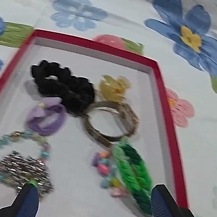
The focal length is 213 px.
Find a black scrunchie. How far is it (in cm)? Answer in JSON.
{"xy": [65, 84], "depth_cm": 26.6}
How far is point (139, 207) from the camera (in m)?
0.20
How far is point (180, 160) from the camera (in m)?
0.22
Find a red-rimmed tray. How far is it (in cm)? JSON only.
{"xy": [167, 120], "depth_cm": 26.1}
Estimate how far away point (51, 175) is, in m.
0.20
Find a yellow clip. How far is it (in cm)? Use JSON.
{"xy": [114, 86], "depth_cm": 26.7}
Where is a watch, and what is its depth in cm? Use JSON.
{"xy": [112, 122], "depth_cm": 25.9}
